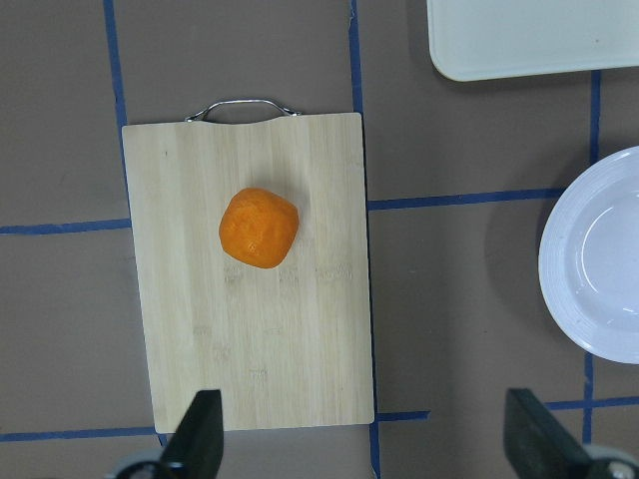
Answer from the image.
**Would cropping away the right half of the photo leave the plate seen at <589, 251> in it?**
no

**Scanning this image left to right, as in English, would you reach the plate seen at <589, 251> after or before the centre?**
after

